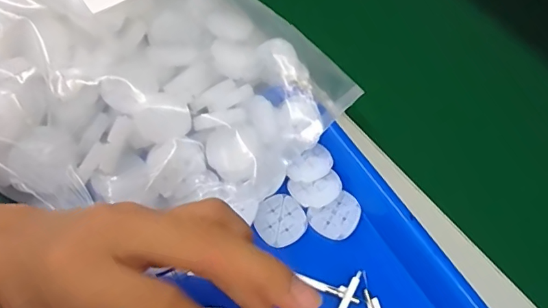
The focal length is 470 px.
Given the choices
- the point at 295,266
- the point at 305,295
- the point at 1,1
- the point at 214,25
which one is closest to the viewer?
the point at 305,295

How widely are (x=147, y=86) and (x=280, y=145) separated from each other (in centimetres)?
10.0

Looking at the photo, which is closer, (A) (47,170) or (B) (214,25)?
(A) (47,170)

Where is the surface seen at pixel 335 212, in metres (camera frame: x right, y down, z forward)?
(0.044, 0.042, 0.340)

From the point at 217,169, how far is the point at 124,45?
4.20 inches

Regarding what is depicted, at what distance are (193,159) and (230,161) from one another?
0.025 meters

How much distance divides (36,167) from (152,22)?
130mm

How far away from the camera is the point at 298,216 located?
0.338m

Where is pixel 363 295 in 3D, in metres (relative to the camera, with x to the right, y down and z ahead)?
(0.060, 0.095, 0.316)

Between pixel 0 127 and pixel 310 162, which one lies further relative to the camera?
pixel 310 162

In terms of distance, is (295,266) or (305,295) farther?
(295,266)

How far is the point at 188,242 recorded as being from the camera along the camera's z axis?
0.184 metres

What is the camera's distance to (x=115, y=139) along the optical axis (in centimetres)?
31.6

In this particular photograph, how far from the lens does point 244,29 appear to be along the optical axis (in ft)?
1.218

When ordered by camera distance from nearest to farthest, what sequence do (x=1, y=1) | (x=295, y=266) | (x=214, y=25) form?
1. (x=1, y=1)
2. (x=295, y=266)
3. (x=214, y=25)

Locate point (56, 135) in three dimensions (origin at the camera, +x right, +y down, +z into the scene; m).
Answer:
(-0.142, -0.012, 0.308)

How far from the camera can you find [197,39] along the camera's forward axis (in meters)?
0.356

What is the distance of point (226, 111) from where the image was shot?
1.088 ft

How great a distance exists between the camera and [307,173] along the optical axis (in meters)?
0.341

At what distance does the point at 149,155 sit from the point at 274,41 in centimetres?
12.9

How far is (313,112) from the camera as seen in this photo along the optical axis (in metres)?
0.337

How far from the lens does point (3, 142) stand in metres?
0.284

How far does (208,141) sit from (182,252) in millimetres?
156
